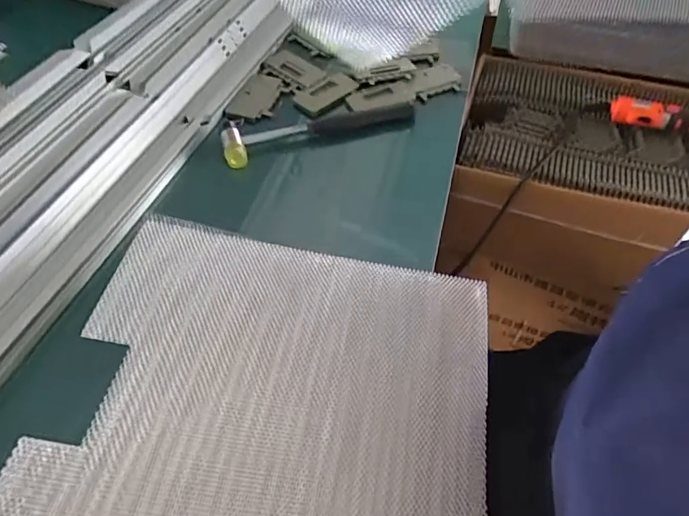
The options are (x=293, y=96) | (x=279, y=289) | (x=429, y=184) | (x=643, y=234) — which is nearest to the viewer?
(x=279, y=289)

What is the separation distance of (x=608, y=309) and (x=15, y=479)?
745 mm

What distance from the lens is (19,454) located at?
0.36m

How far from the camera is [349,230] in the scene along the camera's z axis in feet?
3.39

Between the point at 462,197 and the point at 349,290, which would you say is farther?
the point at 462,197

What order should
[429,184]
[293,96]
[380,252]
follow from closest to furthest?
1. [293,96]
2. [429,184]
3. [380,252]

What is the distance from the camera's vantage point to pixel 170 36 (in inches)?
25.35

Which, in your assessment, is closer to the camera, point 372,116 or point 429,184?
point 372,116

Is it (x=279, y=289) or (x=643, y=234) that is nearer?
(x=279, y=289)

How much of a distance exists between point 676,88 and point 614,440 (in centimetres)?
66.5

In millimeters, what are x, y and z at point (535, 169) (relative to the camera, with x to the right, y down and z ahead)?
(241, -113, 596)

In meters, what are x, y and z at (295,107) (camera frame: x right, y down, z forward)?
(-0.060, -0.193, 0.626)

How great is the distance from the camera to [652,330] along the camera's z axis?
0.25 meters

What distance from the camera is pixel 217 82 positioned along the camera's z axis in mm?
649

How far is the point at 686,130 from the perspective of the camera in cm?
61.6

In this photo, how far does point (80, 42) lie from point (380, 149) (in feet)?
1.54

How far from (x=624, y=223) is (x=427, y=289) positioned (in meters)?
0.28

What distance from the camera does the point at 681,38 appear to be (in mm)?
625

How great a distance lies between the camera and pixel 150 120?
1.934 feet

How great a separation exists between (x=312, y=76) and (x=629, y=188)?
0.43 meters

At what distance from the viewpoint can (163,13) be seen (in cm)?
67.0

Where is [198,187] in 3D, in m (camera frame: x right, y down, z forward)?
(-0.260, -0.131, 0.925)

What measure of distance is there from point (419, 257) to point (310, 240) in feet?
0.77
